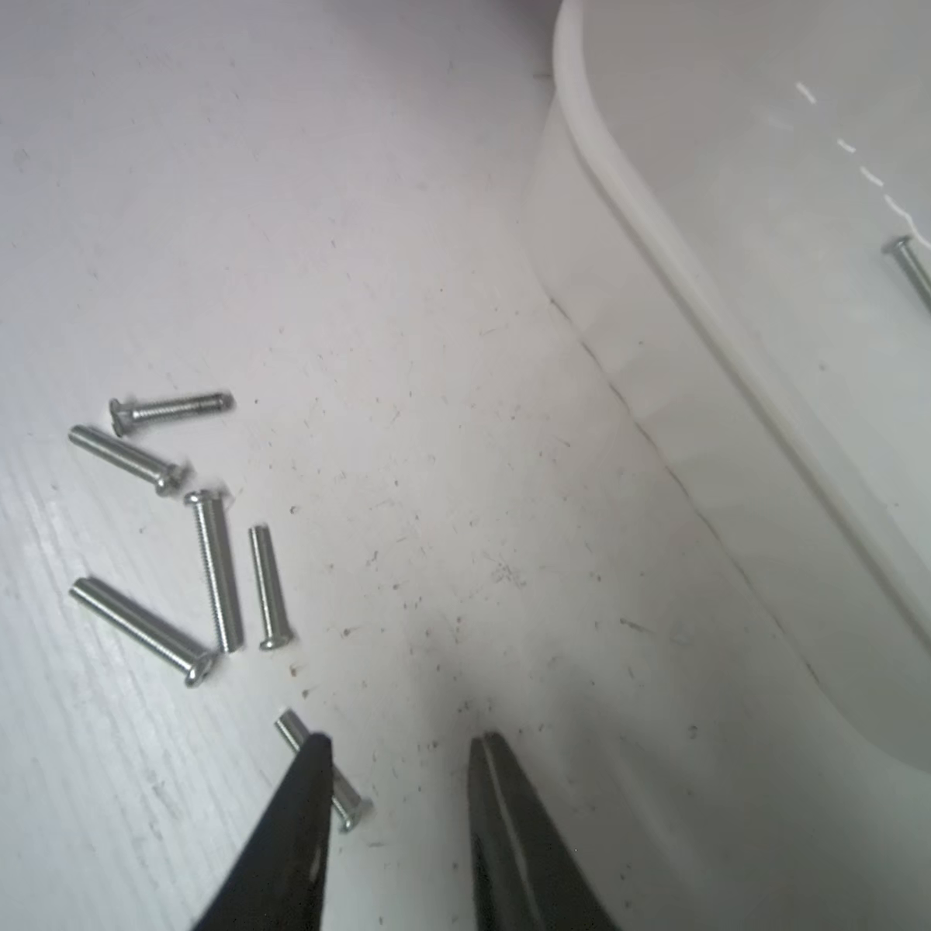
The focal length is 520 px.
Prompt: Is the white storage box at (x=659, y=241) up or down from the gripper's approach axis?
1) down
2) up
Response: 2

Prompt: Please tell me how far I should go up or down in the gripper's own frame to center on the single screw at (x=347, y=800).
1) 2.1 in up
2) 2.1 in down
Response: 2

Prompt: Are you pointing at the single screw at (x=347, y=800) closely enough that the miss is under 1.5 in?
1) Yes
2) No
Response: 2

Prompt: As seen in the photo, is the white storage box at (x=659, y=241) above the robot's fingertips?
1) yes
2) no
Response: 1

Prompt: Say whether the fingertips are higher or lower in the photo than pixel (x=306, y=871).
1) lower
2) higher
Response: 2

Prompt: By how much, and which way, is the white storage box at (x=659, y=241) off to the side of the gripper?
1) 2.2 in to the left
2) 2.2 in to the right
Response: 2

